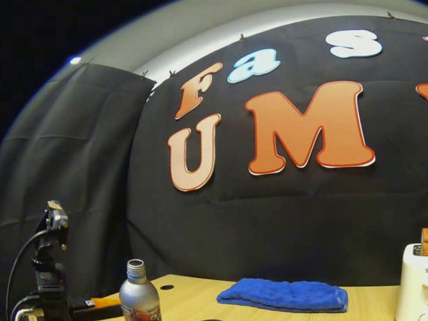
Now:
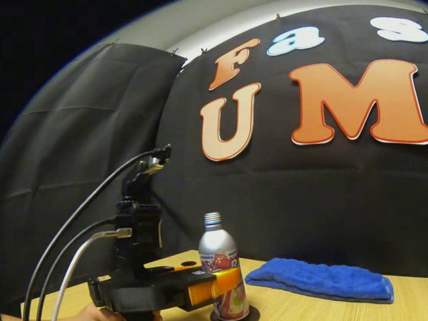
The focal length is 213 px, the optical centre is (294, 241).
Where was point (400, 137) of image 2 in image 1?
[344, 161]
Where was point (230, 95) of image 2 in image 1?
[194, 125]
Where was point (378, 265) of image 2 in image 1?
[337, 278]
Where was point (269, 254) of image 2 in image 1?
[238, 275]
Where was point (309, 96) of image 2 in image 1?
[262, 127]
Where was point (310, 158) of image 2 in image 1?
[266, 186]
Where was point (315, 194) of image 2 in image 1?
[272, 218]
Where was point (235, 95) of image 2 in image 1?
[198, 126]
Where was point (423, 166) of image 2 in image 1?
[367, 185]
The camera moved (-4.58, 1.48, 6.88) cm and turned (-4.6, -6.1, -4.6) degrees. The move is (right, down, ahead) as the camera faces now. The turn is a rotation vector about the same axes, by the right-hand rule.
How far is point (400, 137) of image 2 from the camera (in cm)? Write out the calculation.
Same point in image 1: (344, 161)
Lens distortion: too large to triangulate
Depth ≈ 39.1 cm
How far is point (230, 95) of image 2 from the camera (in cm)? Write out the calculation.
Same point in image 1: (194, 125)
Lens distortion: too large to triangulate
Depth ≈ 58.9 cm
